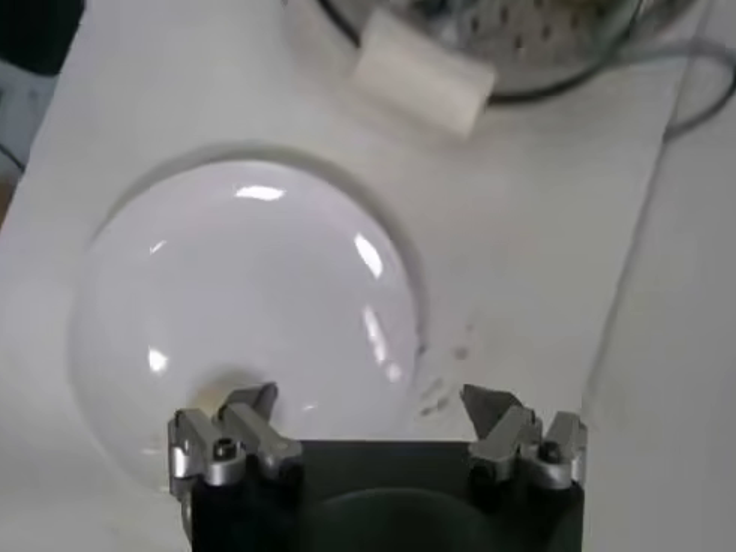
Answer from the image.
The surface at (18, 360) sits 40.5 cm from the camera.
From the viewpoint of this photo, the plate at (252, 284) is 44.2 cm away.
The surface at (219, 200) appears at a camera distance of 43.2 cm.
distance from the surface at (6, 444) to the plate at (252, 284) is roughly 24.9 cm
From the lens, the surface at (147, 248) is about 42.1 cm away.
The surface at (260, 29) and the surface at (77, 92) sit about 17.1 cm from each other.
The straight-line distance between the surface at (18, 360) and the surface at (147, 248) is 14.5 cm.
